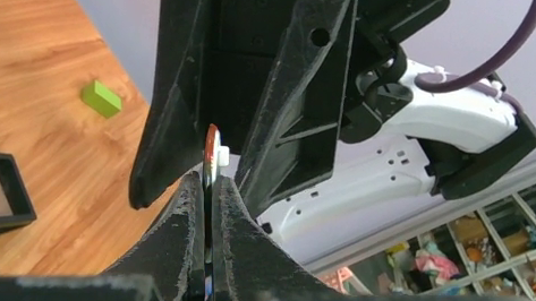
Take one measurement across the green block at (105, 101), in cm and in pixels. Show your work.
Actual span ≈ 5.6 cm
Opposite edges: (85, 87), (119, 111)
Apparent span = √((119 − 85)² + (111 − 87)²) = 42 px
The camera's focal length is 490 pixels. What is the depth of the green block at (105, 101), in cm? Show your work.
Depth = focal length × actual span ÷ apparent span = 490 × 5.6 ÷ 42 = 65.3 cm
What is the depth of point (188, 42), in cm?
20.4
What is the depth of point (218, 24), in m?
0.228
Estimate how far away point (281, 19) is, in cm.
21.9
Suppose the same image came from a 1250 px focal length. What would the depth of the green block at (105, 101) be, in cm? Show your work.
Depth = focal length × actual span ÷ apparent span = 1250 × 5.6 ÷ 42 = 166.7 cm
